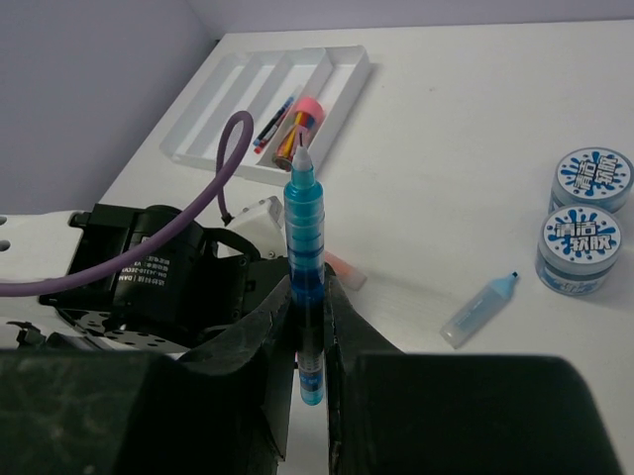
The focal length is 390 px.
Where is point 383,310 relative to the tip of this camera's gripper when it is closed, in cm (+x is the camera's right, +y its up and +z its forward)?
(7.3, -6.8, 29.8)

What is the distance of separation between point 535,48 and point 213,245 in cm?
54.1

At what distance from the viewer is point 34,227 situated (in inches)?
8.54

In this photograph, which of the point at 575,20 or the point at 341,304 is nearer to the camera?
the point at 341,304

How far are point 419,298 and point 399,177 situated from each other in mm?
175

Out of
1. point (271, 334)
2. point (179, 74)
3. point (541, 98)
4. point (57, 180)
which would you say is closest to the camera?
point (271, 334)

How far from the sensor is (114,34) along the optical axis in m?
0.774

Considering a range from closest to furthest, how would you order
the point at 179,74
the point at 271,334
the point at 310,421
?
the point at 271,334
the point at 310,421
the point at 179,74

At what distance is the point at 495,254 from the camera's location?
0.429m

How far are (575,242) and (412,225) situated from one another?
0.186 meters

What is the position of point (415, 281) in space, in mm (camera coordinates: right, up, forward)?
(104, -54, 450)

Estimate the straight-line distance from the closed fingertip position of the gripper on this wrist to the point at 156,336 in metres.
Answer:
0.119

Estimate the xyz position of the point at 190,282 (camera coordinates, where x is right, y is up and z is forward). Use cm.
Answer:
(-8.2, -2.9, 23.5)

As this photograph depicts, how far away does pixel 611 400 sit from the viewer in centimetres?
33.1

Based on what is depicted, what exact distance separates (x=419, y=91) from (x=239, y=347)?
590 millimetres

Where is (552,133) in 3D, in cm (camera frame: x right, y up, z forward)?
(28.0, 12.6, 47.5)

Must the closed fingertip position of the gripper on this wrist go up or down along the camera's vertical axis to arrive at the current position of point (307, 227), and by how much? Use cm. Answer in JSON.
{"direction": "up", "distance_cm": 2.1}

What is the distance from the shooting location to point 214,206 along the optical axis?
0.642 metres

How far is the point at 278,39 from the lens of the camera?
820 millimetres

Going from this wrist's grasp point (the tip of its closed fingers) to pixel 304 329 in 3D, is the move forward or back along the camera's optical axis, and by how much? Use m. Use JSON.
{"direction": "back", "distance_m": 0.026}

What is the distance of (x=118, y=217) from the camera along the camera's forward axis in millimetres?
228

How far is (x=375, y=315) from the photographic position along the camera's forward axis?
44.8cm

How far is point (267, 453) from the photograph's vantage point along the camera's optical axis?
0.080 m

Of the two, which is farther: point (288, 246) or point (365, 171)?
point (365, 171)

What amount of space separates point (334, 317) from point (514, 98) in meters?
0.534

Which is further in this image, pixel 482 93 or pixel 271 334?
pixel 482 93

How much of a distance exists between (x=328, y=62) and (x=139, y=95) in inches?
17.43
